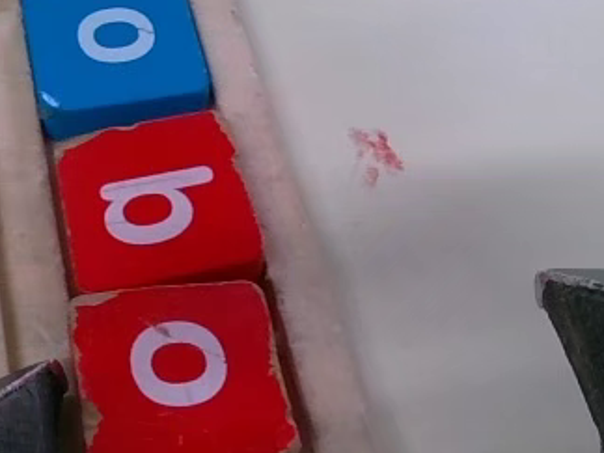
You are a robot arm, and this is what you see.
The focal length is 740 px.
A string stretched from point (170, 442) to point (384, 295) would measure 2 inches.
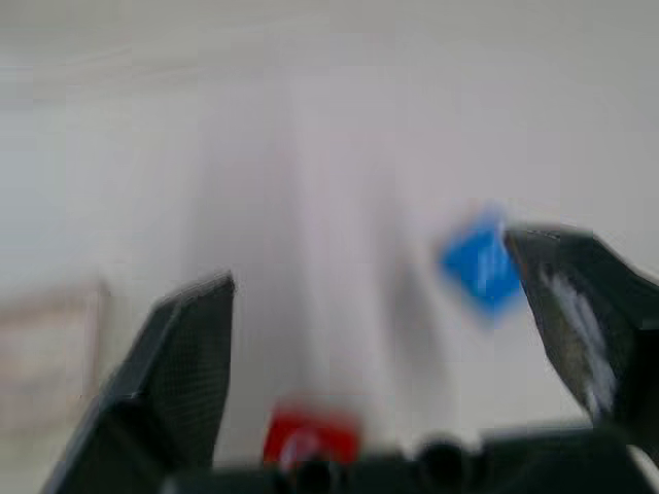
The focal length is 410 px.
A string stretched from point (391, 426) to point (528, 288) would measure 3 inches.
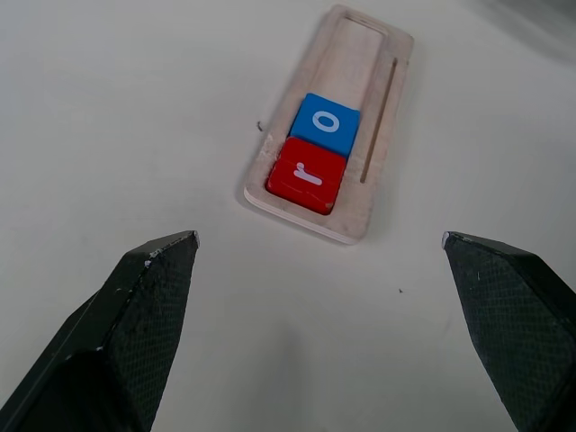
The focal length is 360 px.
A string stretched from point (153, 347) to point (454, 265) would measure 3 inches.
